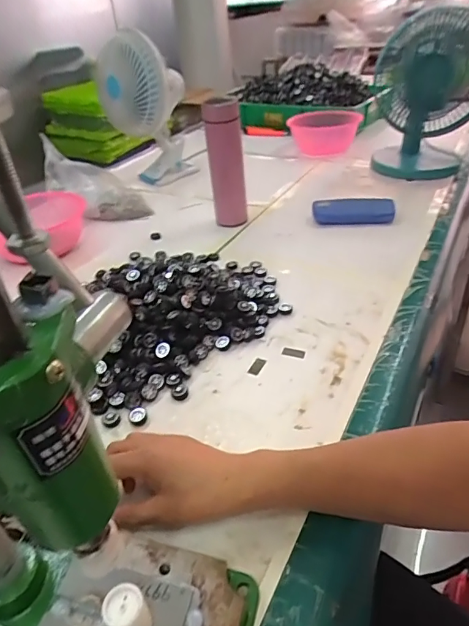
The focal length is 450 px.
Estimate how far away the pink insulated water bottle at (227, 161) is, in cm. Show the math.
Edges: (218, 97), (233, 227)
True size: about 24.2 cm
Size in pixels = sqrt((233 - 218)^2 + (227 - 97)^2) = 131 px
Distance from the camera = focal length * true size / size in pixels = 450 * 24.2 / 131 = 83.1 cm
